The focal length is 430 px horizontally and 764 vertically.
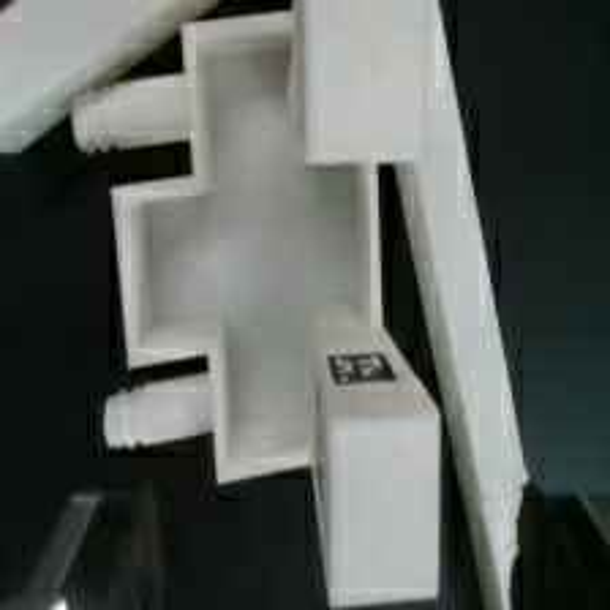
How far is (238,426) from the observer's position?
0.645 ft

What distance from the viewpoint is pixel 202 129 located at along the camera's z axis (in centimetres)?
16.8

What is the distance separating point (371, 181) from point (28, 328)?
0.501 ft

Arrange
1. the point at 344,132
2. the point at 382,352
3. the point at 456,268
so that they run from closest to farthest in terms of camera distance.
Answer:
the point at 344,132, the point at 382,352, the point at 456,268

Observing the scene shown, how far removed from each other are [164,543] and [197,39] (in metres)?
0.131

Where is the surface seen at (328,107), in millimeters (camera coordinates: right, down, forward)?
(4, -26, 103)

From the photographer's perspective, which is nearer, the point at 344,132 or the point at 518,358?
the point at 344,132

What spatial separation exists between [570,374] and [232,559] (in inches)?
6.78

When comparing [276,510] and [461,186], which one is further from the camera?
[276,510]

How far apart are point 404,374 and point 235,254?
0.089 meters

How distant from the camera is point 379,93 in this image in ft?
0.340

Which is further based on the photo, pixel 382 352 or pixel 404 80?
pixel 382 352

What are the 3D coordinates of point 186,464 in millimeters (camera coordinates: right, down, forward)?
(-58, 43, 202)

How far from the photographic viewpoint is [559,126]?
199 mm

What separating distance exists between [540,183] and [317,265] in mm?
106

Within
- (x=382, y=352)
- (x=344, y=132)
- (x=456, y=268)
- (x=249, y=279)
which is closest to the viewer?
(x=344, y=132)

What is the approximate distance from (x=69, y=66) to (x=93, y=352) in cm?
7.2

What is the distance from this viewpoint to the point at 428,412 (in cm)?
11.5

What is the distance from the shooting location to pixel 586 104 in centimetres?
19.9

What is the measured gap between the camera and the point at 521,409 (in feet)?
0.694

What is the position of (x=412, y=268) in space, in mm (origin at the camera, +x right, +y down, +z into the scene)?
(48, -8, 201)

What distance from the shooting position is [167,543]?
0.674 feet

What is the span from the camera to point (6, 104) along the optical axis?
15.3cm
